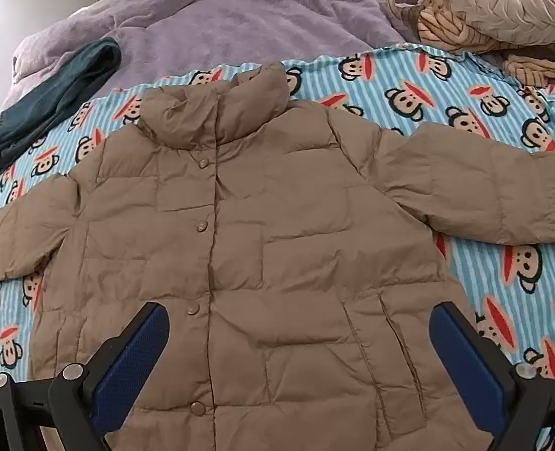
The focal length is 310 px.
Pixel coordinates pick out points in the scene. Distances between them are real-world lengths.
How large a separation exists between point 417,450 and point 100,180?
0.515m

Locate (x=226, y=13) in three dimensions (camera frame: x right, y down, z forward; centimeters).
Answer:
(-13.9, -53.1, 63.5)

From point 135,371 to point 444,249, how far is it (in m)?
0.339

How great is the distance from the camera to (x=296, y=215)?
1.133 feet

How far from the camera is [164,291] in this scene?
31.7 cm

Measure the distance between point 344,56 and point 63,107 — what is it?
0.615m

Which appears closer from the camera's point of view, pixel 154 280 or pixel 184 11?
pixel 154 280

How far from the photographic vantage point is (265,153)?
1.321ft

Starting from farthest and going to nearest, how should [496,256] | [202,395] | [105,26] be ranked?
[105,26]
[496,256]
[202,395]

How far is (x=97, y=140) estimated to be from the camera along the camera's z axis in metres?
0.481

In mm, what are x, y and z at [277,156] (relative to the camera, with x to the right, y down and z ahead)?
(-1, -90, 396)

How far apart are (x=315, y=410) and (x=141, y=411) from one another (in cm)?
17.8

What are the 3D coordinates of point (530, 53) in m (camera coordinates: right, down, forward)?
(0.506, -0.347, 0.389)

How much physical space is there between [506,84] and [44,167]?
894 mm

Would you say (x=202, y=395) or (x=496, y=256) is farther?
(x=496, y=256)

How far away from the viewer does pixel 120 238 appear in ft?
1.191

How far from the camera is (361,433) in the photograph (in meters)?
0.222

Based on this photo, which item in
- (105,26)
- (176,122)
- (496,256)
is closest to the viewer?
(496,256)

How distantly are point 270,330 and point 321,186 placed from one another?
0.575ft

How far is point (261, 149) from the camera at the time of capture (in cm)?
40.8

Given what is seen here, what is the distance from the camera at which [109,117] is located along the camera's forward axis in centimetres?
50.0

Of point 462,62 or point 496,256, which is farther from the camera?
point 462,62

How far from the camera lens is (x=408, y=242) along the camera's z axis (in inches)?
11.85
